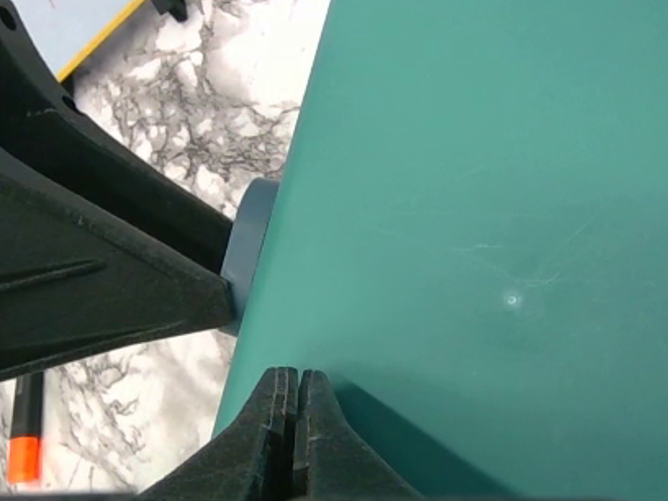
Distance from camera: which is greater, the point at <148, 361> or the point at <555, 495>? The point at <148, 361>
How far do you reckon the point at <503, 51> is from the point at <225, 462>? Give it in centimetres. 11.3 cm
Which is the far one, the point at <99, 156> or the point at <346, 272>? The point at <99, 156>
hey which is further back, the point at <503, 51> or the point at <231, 490> The point at <503, 51>
I need the actual distance from the point at <99, 156> to the point at <346, 272>, not the on-screen one. Give it in centimetres. 9.7 cm
Estimate the distance that separates the point at <148, 361> and the point at <555, 495>. Give it in centimetres. 35.1 cm
